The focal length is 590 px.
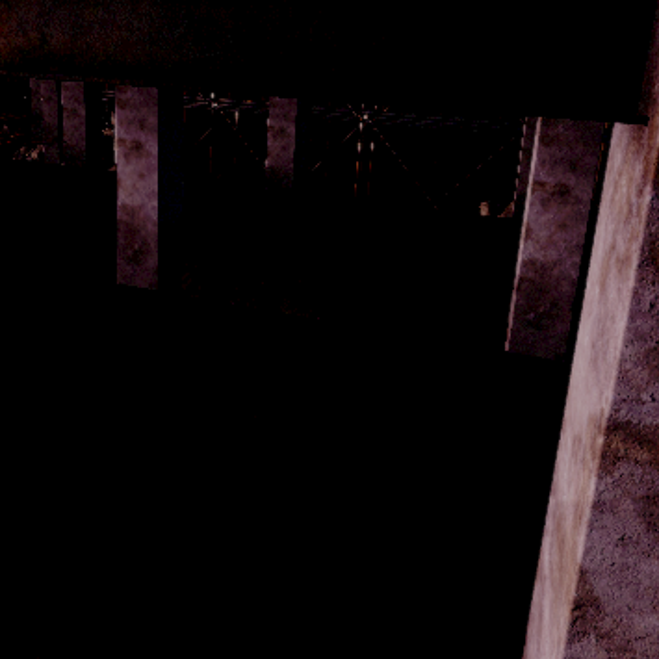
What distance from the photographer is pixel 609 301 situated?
63.1 inches

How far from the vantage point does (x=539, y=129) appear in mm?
5792

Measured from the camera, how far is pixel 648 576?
1.65 meters

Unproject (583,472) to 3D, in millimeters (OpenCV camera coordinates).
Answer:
(704, 371, 1731)

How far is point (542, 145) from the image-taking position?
5815 millimetres

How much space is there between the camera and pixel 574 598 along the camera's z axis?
1735 millimetres

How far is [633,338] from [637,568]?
62cm

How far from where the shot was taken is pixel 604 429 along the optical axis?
1.54 meters

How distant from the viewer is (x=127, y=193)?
7.39 m

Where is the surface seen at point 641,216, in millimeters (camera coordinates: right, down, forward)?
(725, -274, 1347)

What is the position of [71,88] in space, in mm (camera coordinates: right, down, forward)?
(-5765, -5459, 12546)

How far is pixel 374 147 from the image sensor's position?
1534 centimetres

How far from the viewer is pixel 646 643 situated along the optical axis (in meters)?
1.72
